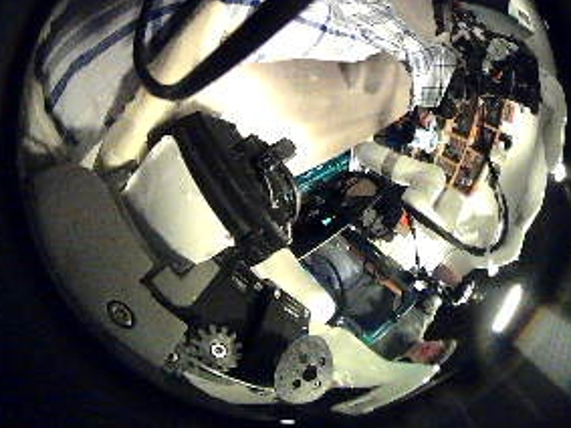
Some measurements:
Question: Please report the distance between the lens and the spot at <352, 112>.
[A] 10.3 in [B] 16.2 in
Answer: [A] 10.3 in

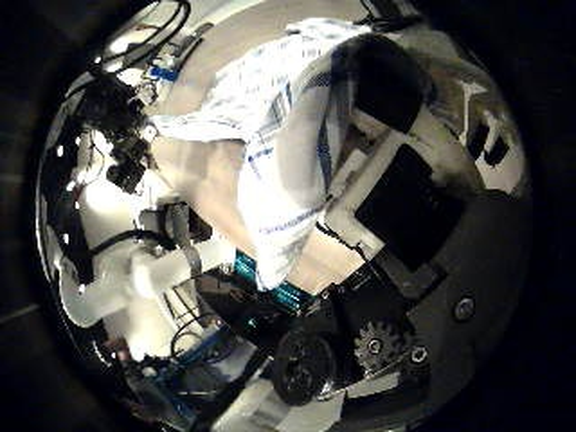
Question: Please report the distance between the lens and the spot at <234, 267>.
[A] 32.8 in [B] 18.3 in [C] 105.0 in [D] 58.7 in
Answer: [B] 18.3 in

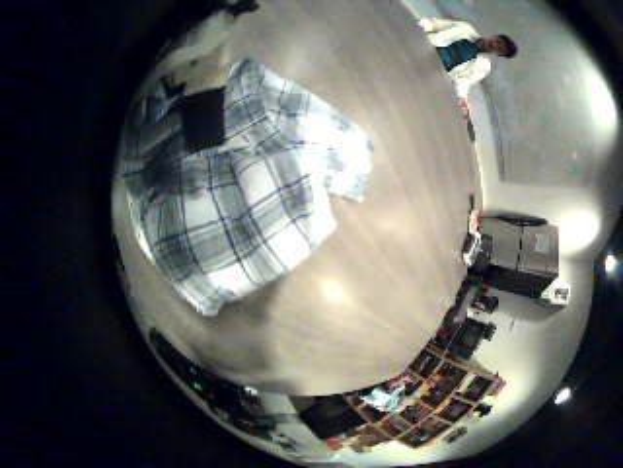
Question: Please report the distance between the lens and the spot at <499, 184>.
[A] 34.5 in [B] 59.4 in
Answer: [B] 59.4 in

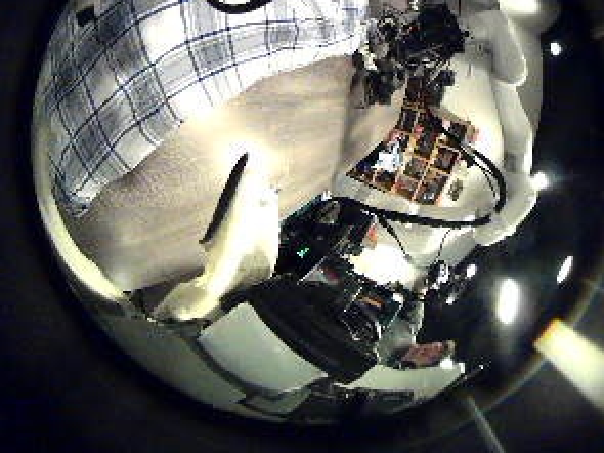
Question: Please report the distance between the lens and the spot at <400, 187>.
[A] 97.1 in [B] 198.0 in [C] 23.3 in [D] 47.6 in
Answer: [A] 97.1 in

